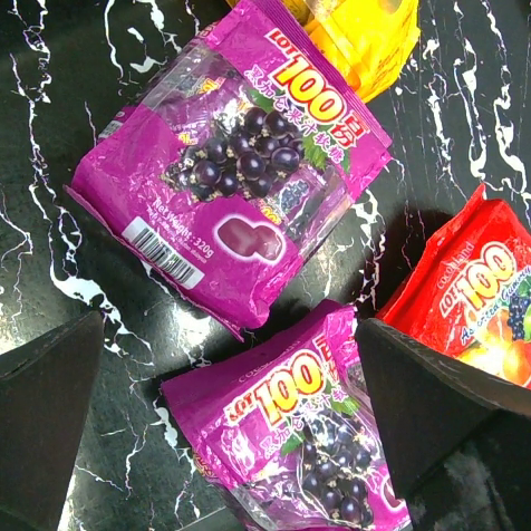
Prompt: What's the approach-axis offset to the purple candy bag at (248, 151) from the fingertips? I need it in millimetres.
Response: 120

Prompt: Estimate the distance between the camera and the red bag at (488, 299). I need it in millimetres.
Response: 314

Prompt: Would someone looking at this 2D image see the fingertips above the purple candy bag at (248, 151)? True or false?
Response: false

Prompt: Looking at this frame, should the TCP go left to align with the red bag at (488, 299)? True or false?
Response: false

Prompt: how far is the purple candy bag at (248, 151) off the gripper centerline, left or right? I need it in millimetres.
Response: right: 7

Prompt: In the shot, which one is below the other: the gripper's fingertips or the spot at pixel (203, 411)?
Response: the spot at pixel (203, 411)

